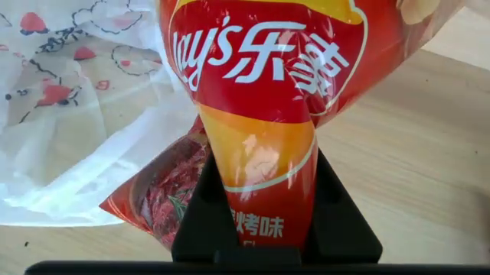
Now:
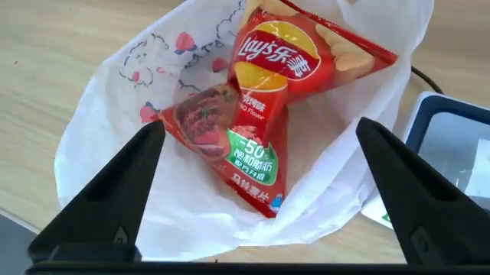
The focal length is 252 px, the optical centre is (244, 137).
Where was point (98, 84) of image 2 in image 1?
out of view
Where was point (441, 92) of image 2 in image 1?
hidden
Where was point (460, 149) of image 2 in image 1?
hidden
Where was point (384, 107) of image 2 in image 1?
[176, 103]
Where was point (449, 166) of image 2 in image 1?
hidden
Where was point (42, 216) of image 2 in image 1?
out of view
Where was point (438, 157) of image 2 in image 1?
hidden
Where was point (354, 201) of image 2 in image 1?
hidden
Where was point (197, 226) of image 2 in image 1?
out of view
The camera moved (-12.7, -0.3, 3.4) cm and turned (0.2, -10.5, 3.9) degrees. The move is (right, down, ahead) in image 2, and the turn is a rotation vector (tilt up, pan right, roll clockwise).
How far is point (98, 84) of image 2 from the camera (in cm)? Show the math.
Same point in image 1: out of view, so can't triangulate
Estimated depth ≈ 22.7 cm
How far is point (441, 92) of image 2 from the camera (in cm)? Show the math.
Same point in image 1: hidden, so can't triangulate
Estimated depth ≈ 29.5 cm
